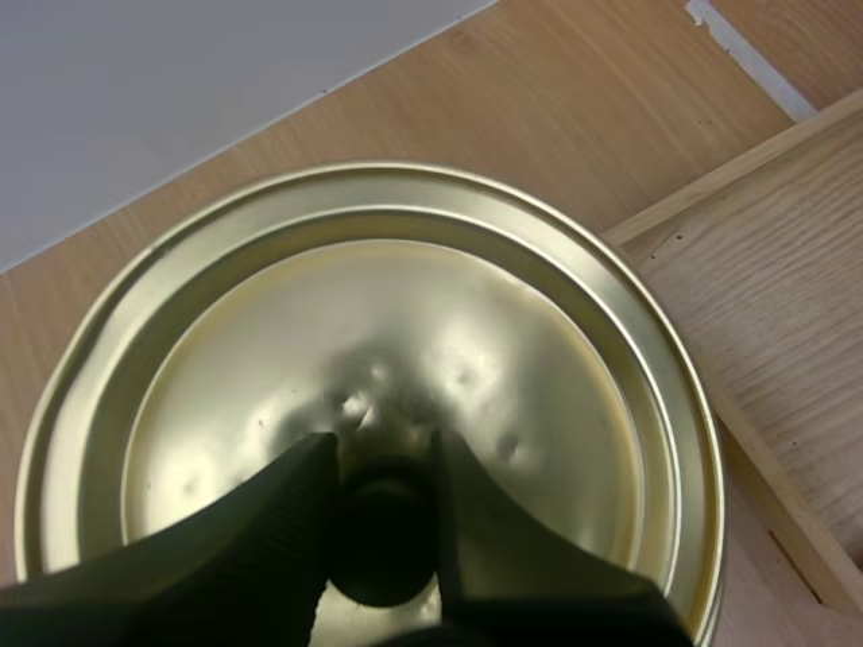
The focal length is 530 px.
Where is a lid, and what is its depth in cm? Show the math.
Location: (379, 303)
Opposite edges: (65, 356), (709, 417)
Apparent span = sqrt((709 - 65)**2 + (417 - 356)**2) = 647 px
Actual span ~ 16.8 cm
Distance = focal length * actual span / apparent span = 530 * 16.8 / 647 = 13.8 cm
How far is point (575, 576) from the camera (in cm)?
6.1
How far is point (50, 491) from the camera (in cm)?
13.2
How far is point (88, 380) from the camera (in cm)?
13.5
